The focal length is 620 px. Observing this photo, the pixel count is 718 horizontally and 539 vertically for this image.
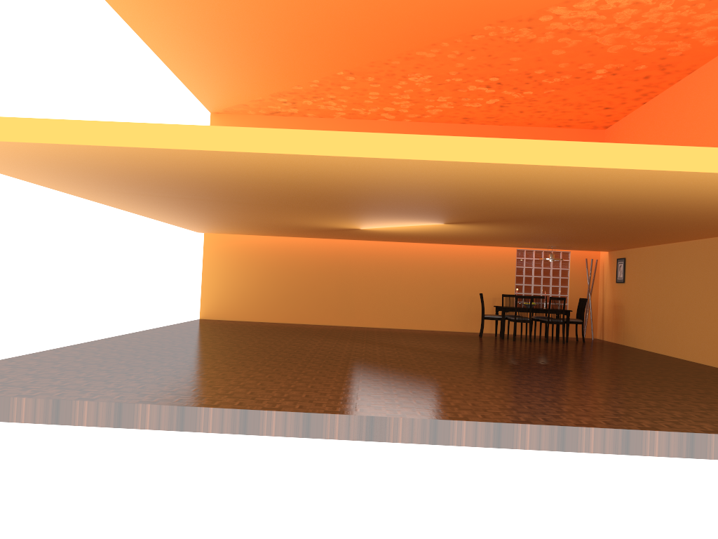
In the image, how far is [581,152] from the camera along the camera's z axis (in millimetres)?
4128

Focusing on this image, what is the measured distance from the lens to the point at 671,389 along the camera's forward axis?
19.7 feet

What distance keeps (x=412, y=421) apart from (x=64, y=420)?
2318 millimetres

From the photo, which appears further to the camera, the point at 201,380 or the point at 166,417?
the point at 201,380

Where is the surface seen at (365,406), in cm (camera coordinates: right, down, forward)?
(5, 97, 442)

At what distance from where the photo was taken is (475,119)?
1221 centimetres

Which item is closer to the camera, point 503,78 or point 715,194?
point 715,194

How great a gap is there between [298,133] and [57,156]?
1.93 meters

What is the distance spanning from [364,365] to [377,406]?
7.21 ft

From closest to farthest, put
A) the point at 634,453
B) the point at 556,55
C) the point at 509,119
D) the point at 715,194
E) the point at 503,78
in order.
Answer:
1. the point at 634,453
2. the point at 715,194
3. the point at 556,55
4. the point at 503,78
5. the point at 509,119

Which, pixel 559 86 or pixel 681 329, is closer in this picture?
pixel 681 329

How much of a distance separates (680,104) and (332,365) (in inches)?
271

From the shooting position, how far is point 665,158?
412cm

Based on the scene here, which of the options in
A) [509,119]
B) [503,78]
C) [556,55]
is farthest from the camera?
[509,119]

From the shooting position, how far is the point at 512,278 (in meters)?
12.5

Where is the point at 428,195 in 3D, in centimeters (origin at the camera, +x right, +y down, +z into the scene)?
(64, -68, 574)

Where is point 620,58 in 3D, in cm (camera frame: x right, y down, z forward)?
(367, -295, 871)

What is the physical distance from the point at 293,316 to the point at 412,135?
8.75 meters

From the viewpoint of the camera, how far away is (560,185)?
488cm

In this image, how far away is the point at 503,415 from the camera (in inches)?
171

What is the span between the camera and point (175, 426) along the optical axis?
4138 millimetres

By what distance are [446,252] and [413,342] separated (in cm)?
342

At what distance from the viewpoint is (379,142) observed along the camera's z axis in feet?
13.6
